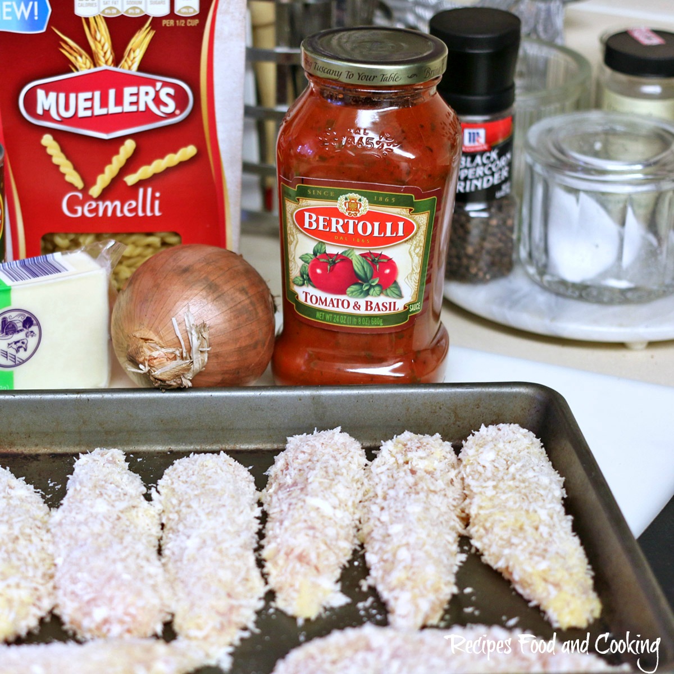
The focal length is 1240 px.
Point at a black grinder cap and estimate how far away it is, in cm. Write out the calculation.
Pixel: (478, 58)
Edge pixels: (474, 7), (482, 114)
Apparent size = sqrt((482 - 474)^2 + (114 - 7)^2) = 107 px
Real size ≈ 5.9 cm
Depth = focal length * real size / apparent size = 1240 * 5.9 / 107 = 68.4 cm
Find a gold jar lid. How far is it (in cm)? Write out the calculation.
Pixel: (373, 56)
Edge pixels: (302, 54), (446, 58)
Apparent size = sqrt((446 - 302)^2 + (58 - 54)^2) = 144 px
Real size ≈ 6.7 cm
Depth = focal length * real size / apparent size = 1240 * 6.7 / 144 = 57.7 cm
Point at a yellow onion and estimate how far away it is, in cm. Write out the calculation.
Pixel: (194, 319)
Edge pixels: (110, 326), (273, 311)
Apparent size = sqrt((273 - 110)^2 + (326 - 311)^2) = 164 px
Real size ≈ 8.2 cm
Depth = focal length * real size / apparent size = 1240 * 8.2 / 164 = 62.0 cm
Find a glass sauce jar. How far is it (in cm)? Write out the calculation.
Pixel: (366, 210)
Edge pixels: (355, 383), (377, 27)
Apparent size = sqrt((377 - 355)^2 + (383 - 27)^2) = 357 px
Real size ≈ 17.3 cm
Depth = focal length * real size / apparent size = 1240 * 17.3 / 357 = 60.1 cm
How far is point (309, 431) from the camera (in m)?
0.618
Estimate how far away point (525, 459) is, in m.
0.588
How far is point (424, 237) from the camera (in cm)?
60.9
